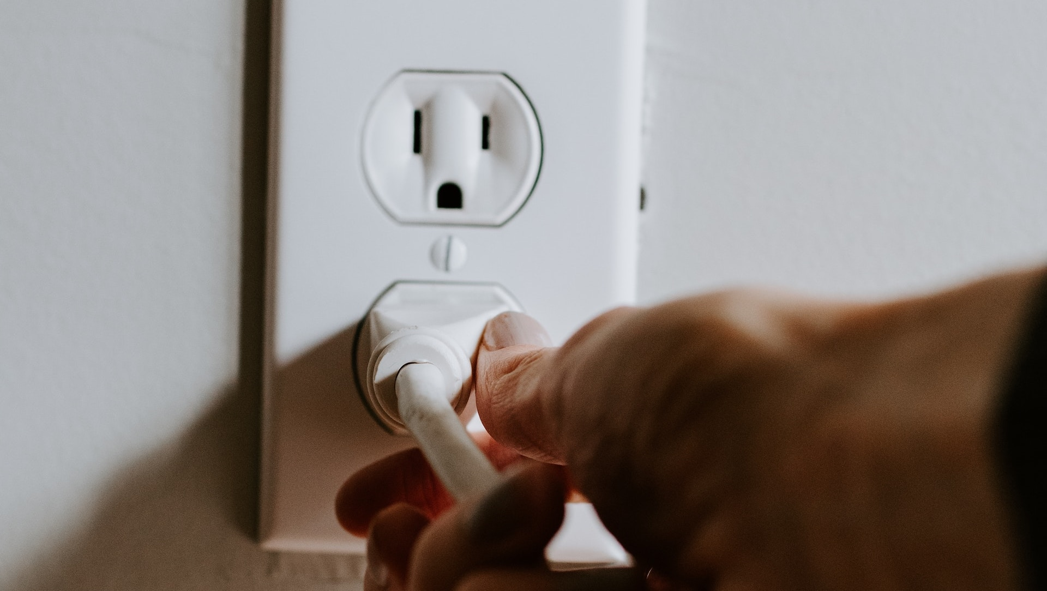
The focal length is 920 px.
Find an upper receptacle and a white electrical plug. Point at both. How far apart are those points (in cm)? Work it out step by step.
Upper receptacle: at (452, 149), depth ≈ 18.3 cm
White electrical plug: at (431, 372), depth ≈ 15.8 cm
Offset across the image ≈ 4.3 cm
Depth offset = 18.3 - 15.8 = 2.5 cm
Straight-line distance = √(offset across the image² + depth offset²) = √(4.3² + 2.5²) = 5.0 cm
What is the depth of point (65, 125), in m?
0.19
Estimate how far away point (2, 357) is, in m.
0.19
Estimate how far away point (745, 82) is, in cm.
18.9
